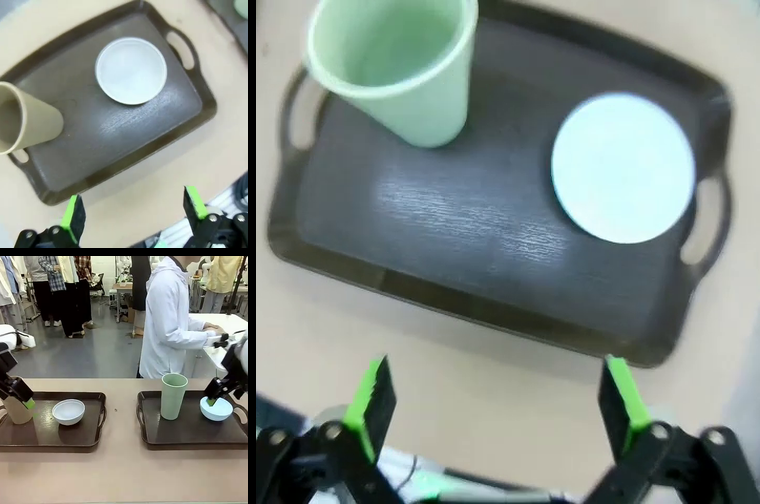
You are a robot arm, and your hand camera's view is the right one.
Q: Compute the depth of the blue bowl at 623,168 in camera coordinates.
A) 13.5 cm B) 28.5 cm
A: B
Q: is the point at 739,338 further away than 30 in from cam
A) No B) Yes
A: A
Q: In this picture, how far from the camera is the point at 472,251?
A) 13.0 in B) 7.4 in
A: A
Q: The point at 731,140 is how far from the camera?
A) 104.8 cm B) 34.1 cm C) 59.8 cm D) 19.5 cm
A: B
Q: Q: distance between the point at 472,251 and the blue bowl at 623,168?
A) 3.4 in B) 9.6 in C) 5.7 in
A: C
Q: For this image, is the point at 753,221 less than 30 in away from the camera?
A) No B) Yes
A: B
